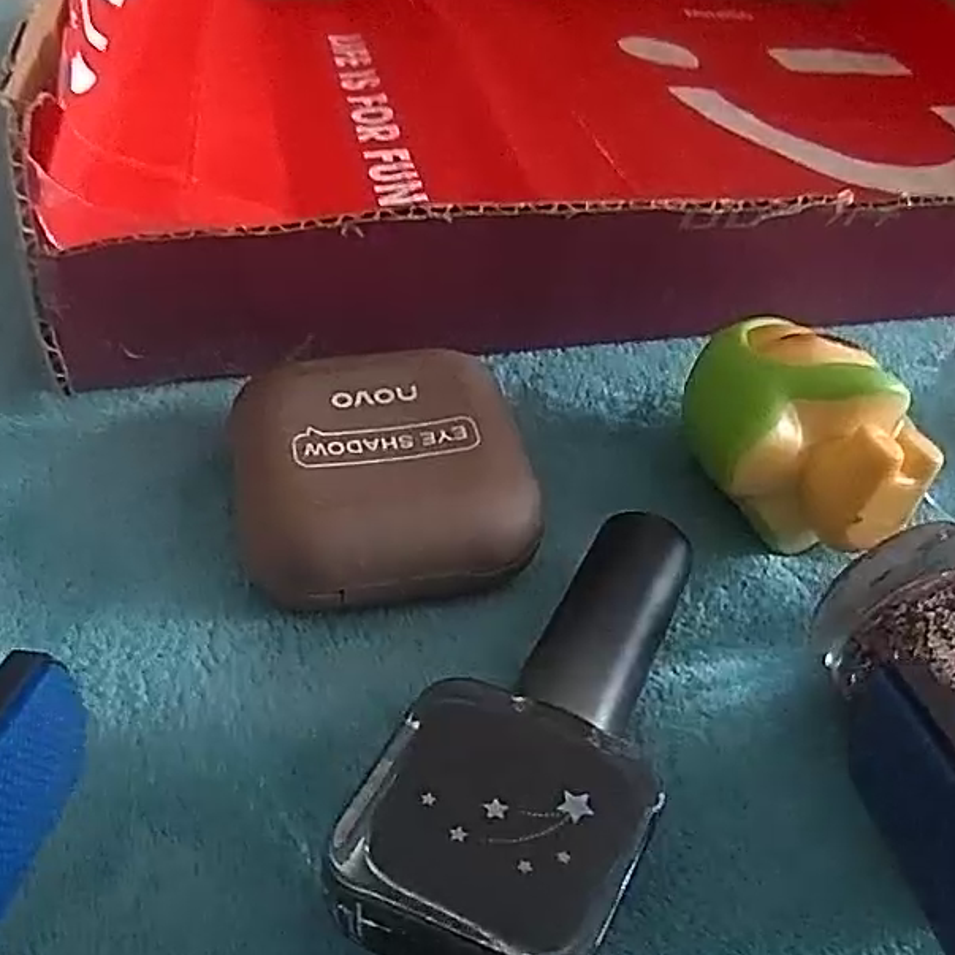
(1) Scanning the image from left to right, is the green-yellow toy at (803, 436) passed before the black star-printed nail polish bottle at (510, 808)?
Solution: No
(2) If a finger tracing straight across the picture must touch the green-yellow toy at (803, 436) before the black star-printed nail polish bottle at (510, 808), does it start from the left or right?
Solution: Right
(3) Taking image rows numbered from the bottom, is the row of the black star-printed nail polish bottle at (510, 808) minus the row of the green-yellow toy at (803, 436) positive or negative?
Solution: Negative
